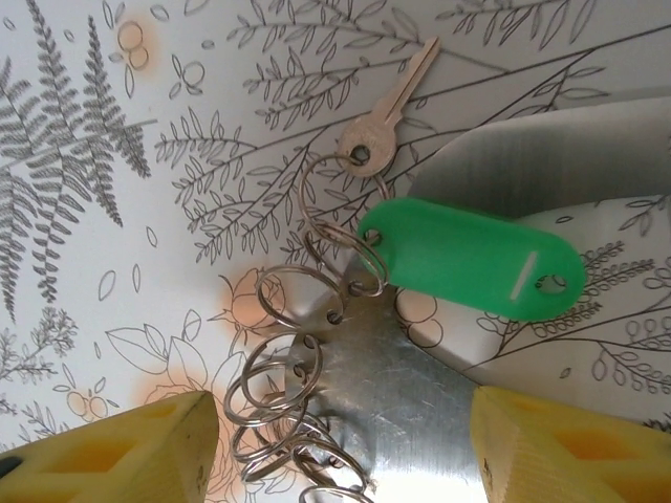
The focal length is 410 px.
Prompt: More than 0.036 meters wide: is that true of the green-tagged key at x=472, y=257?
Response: no

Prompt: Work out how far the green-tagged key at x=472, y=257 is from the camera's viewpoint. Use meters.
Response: ~0.09 meters

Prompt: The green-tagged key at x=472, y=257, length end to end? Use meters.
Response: ~0.05 meters

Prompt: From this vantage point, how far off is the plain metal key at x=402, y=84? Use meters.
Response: ~0.09 meters

